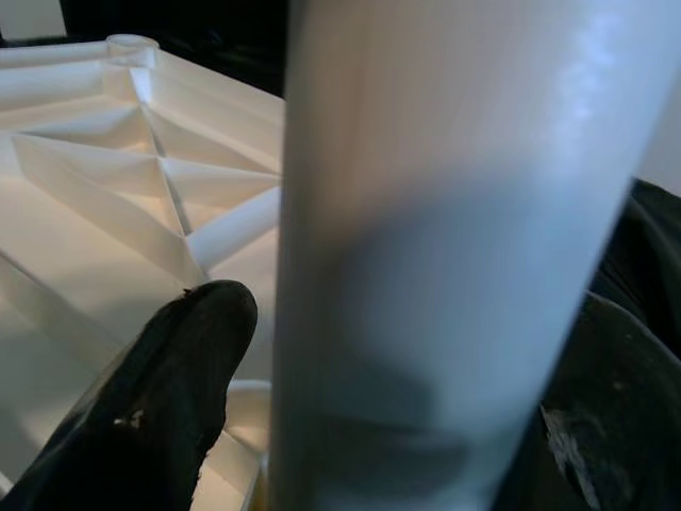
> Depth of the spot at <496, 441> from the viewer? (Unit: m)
It's roughly 0.068m from the lens.
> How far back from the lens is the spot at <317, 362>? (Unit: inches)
It's about 2.7in away.
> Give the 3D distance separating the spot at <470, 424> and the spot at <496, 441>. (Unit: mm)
I'd say 8mm.
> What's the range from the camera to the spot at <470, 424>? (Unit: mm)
About 64mm from the camera.
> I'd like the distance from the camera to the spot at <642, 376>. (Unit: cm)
Maybe 6.2cm.
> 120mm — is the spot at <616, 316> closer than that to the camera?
Yep
